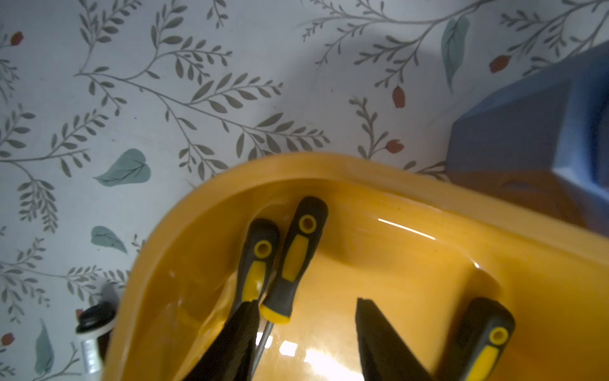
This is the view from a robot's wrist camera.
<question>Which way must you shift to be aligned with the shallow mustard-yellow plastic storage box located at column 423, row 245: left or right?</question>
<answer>right</answer>
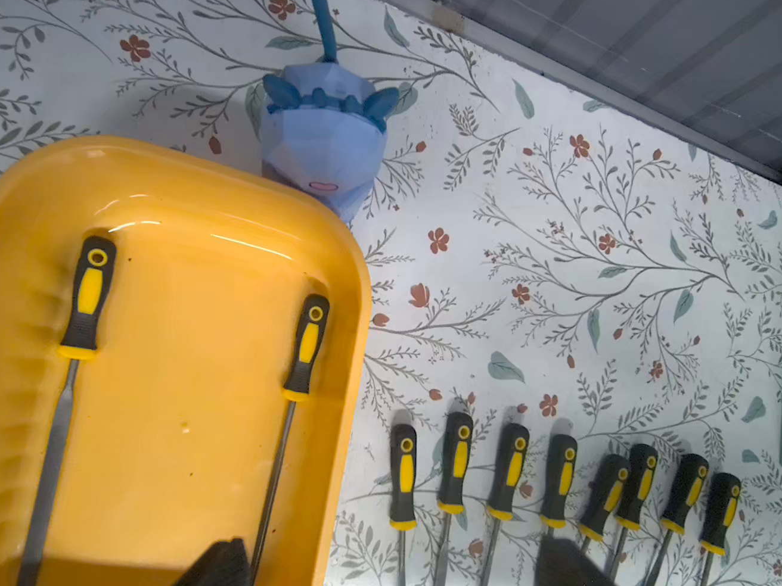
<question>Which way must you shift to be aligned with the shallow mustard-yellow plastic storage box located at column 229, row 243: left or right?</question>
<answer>left</answer>
